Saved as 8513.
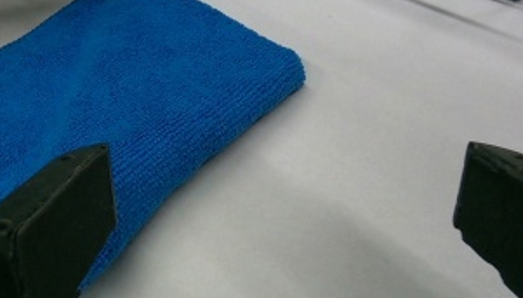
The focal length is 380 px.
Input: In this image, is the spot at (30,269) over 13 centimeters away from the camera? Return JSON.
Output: {"value": false}
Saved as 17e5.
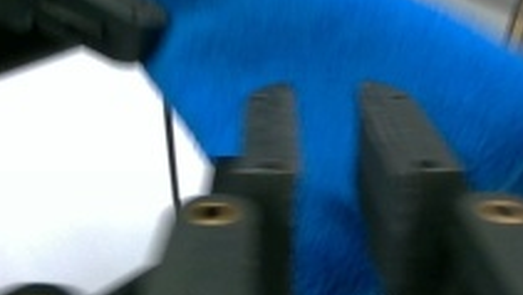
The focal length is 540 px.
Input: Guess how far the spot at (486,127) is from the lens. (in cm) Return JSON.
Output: {"value_cm": 11.7}
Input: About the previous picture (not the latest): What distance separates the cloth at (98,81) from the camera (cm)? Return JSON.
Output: {"value_cm": 17.6}
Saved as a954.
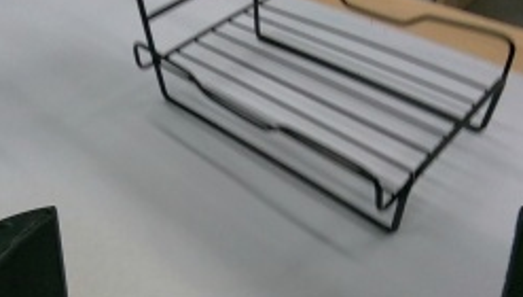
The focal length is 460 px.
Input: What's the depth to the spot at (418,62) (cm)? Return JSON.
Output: {"value_cm": 36.8}
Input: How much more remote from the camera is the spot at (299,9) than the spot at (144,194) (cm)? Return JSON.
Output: {"value_cm": 15.7}
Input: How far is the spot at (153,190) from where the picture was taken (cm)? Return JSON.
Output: {"value_cm": 28.6}
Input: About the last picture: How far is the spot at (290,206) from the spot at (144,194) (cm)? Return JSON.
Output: {"value_cm": 9.1}
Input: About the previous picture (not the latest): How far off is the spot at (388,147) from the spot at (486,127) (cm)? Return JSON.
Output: {"value_cm": 4.7}
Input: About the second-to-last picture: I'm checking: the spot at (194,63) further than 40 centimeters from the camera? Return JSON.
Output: {"value": false}
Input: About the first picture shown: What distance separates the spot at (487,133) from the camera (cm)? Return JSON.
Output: {"value_cm": 15.6}
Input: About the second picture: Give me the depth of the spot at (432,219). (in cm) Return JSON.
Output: {"value_cm": 7.7}
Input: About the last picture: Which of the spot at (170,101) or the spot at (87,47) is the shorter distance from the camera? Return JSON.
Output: {"value": "spot at (170,101)"}
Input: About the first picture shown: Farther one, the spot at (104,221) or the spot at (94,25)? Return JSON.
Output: {"value": "spot at (94,25)"}
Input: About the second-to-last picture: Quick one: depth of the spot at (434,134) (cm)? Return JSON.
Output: {"value_cm": 8.4}
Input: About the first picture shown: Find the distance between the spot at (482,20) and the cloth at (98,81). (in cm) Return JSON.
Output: {"value_cm": 19.2}
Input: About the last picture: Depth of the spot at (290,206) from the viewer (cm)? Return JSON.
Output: {"value_cm": 27.1}
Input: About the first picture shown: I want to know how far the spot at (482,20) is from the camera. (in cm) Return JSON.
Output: {"value_cm": 18.9}
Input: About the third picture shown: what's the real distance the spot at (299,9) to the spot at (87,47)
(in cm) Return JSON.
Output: {"value_cm": 19.6}
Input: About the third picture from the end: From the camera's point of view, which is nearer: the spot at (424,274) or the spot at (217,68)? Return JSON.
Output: {"value": "spot at (424,274)"}
